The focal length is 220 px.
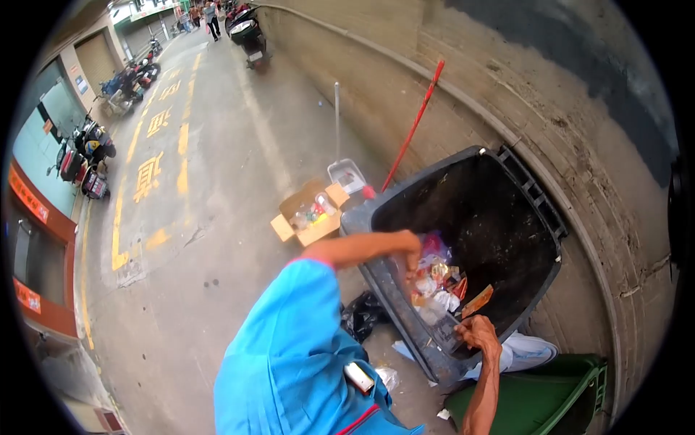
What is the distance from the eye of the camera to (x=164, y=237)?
1.480 m

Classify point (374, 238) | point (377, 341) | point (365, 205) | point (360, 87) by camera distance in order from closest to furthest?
1. point (374, 238)
2. point (365, 205)
3. point (377, 341)
4. point (360, 87)

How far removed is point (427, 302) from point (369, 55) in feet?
5.147

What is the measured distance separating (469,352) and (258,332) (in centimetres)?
54.1

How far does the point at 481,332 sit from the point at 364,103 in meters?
1.705

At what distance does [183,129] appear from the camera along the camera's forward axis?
6.924ft

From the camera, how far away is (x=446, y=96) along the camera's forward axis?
0.872 m

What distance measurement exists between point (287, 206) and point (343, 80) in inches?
48.08

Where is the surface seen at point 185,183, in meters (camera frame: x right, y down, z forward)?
(-1.557, -0.285, 1.733)

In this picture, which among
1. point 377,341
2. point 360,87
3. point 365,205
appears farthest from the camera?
point 360,87

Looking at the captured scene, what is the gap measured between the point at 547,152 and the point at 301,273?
838mm

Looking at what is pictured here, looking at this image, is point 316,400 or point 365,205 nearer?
point 316,400

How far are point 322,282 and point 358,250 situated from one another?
150 mm

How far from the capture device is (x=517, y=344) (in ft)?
1.946

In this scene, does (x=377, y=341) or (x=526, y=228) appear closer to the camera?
(x=526, y=228)

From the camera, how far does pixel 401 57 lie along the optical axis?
0.985 meters

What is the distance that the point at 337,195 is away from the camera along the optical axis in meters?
1.441

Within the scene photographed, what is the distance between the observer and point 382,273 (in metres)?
0.537

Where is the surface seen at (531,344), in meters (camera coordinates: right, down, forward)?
(0.773, 0.549, 0.559)

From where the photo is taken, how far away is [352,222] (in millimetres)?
614

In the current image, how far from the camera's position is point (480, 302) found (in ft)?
2.651

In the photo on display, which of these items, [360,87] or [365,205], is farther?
[360,87]

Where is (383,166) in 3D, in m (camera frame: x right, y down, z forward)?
(0.292, -0.358, 1.695)
